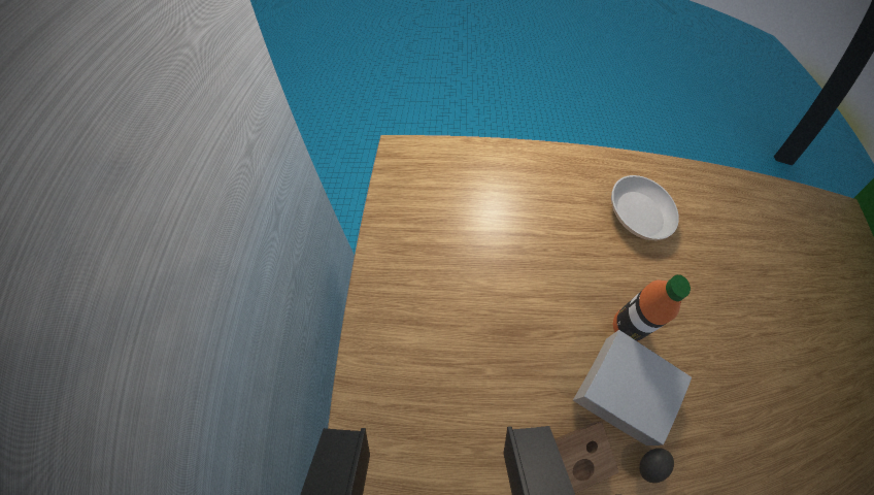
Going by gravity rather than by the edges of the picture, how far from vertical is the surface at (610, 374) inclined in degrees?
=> 90
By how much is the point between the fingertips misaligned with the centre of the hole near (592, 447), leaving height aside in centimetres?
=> 19
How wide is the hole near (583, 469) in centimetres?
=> 3
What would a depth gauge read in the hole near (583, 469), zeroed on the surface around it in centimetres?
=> 1
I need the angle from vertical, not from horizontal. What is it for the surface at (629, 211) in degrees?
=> 90
